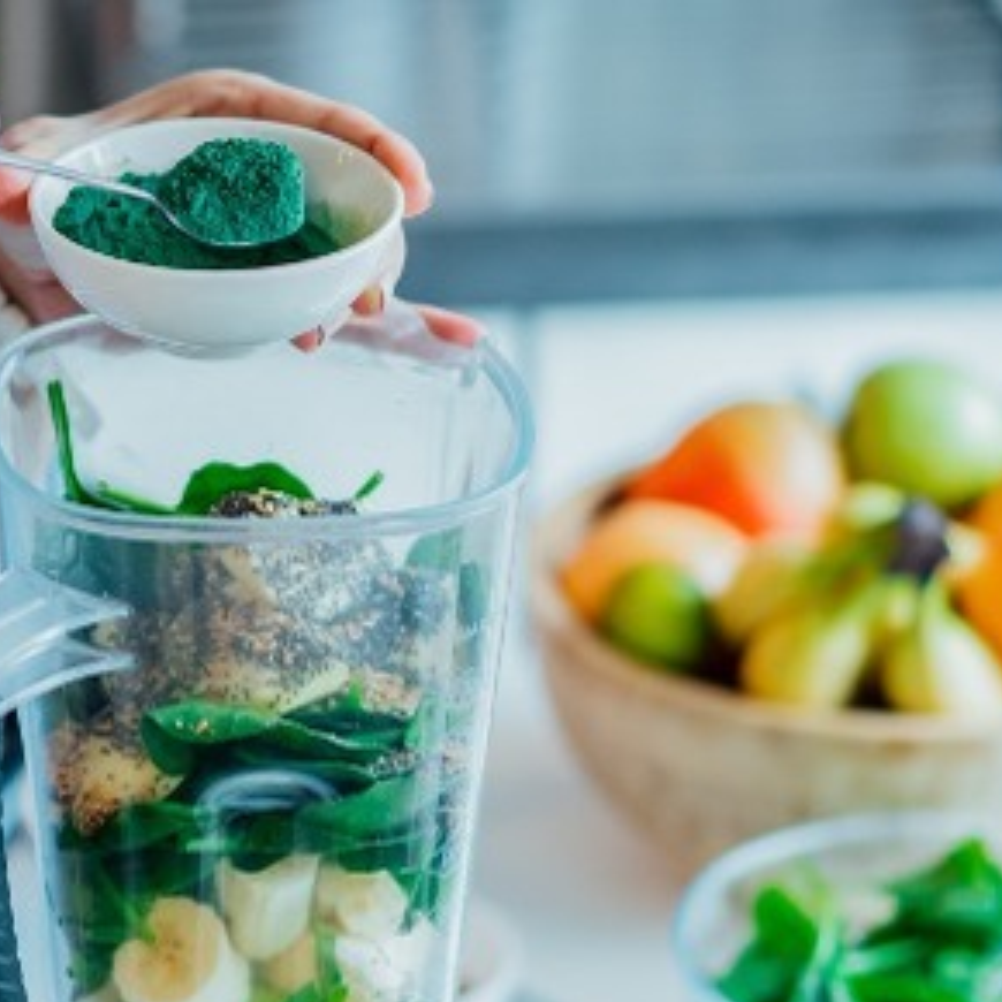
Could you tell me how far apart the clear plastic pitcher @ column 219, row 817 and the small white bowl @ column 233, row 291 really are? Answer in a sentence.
The distance is about 0.14 m.

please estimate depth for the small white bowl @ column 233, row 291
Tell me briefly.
1.25 m or so.

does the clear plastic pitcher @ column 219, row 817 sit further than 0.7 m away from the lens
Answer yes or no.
yes

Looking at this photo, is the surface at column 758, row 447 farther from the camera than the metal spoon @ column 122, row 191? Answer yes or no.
yes

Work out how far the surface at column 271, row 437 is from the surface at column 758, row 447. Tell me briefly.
Around 0.63 m.

